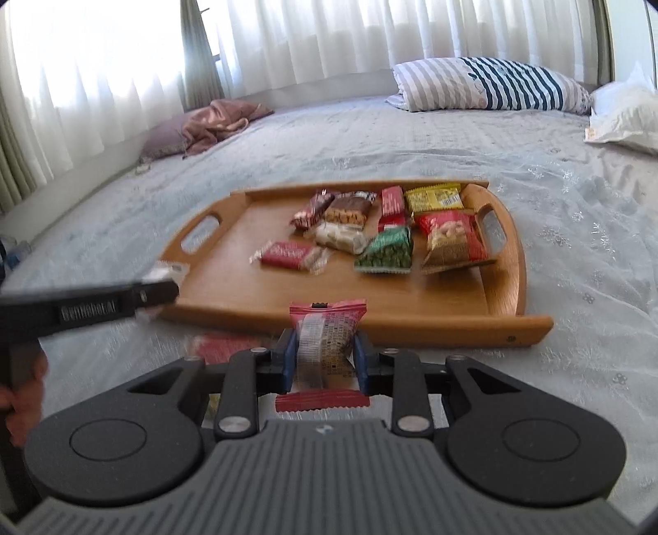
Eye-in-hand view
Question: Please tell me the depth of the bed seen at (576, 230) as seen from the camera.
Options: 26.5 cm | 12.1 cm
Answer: 26.5 cm

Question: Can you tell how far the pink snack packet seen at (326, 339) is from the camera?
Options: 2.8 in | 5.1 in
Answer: 5.1 in

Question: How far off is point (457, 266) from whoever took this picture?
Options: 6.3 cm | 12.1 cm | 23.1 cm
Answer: 23.1 cm

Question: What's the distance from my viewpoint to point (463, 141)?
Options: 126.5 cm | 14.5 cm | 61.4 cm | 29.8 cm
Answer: 61.4 cm

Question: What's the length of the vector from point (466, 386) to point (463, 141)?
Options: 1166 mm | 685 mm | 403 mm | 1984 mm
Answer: 685 mm

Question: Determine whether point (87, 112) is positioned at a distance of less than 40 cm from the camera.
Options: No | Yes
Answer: No

